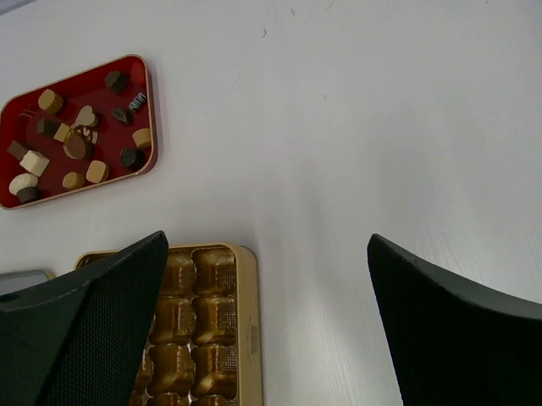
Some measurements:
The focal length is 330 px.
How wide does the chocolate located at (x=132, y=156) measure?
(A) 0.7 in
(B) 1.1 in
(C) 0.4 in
(B)
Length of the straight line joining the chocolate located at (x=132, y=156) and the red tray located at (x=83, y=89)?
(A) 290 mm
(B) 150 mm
(B)
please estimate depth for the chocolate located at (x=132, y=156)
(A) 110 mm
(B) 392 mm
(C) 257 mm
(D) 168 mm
(B)
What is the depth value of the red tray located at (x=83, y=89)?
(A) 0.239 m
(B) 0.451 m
(B)
